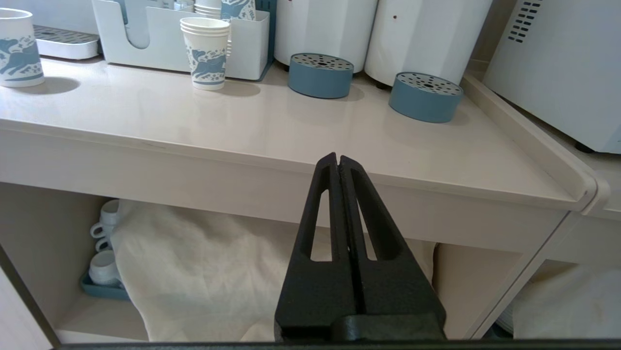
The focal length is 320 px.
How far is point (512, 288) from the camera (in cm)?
49.7
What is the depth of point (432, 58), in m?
0.592
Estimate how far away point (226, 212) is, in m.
0.437
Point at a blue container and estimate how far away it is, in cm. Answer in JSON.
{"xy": [425, 96], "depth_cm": 52.1}
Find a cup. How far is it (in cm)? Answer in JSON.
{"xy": [20, 61], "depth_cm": 43.7}
